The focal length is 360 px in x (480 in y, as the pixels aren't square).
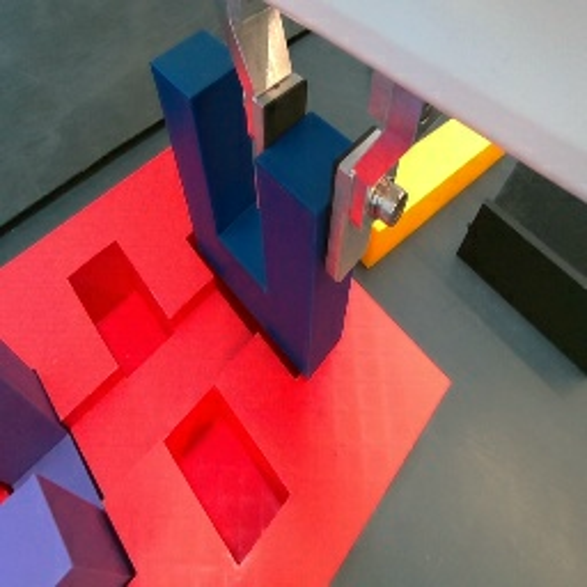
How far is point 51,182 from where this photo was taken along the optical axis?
0.315m

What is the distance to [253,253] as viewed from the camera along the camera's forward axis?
202mm

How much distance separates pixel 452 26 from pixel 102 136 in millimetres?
346

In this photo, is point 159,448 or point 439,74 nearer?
point 439,74

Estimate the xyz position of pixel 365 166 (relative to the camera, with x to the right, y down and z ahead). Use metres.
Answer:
(0.024, -0.030, 0.110)

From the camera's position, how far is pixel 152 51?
0.349 m

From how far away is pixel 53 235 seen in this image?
23.6 cm

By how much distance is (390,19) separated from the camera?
69 millimetres

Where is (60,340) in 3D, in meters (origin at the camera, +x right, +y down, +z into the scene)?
(-0.131, 0.019, 0.206)

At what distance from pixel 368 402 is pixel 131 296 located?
18.1cm

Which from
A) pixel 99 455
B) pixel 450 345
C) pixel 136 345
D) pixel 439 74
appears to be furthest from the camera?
pixel 450 345

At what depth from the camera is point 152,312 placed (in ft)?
0.858

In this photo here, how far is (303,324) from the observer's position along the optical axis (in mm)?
171

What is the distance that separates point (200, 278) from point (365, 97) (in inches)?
10.80

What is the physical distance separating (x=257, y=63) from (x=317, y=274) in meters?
0.062

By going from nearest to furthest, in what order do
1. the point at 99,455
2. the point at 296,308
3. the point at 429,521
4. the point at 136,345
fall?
the point at 296,308
the point at 99,455
the point at 429,521
the point at 136,345

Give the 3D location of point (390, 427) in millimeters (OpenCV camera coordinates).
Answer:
(56, 53, 193)

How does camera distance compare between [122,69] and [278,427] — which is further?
[122,69]

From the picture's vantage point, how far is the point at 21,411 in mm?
162

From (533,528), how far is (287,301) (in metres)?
0.197

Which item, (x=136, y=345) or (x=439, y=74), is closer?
(x=439, y=74)

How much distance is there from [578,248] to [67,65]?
45.5cm

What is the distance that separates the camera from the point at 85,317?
213 mm
